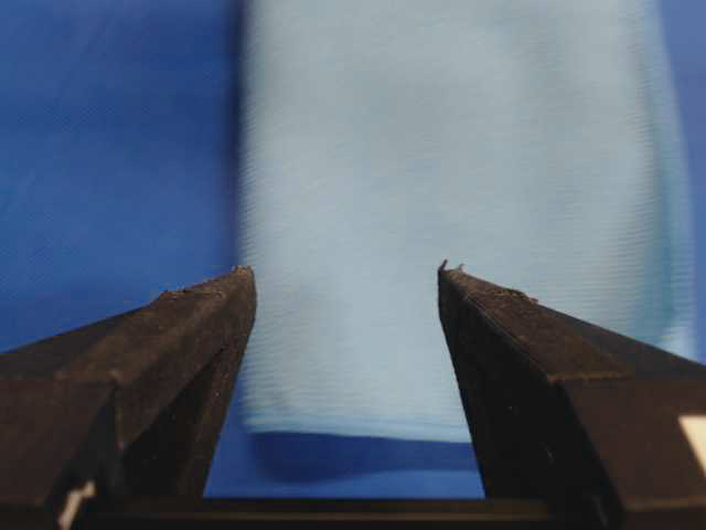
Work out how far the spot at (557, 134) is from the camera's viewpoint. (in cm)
23.9 centimeters
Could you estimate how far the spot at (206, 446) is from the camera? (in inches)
5.2 inches
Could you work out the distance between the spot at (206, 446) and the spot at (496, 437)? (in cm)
5.4 centimeters
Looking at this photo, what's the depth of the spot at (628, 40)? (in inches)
10.0 inches
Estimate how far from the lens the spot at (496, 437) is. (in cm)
12.5 centimeters
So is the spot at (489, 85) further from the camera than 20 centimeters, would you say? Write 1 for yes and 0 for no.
1
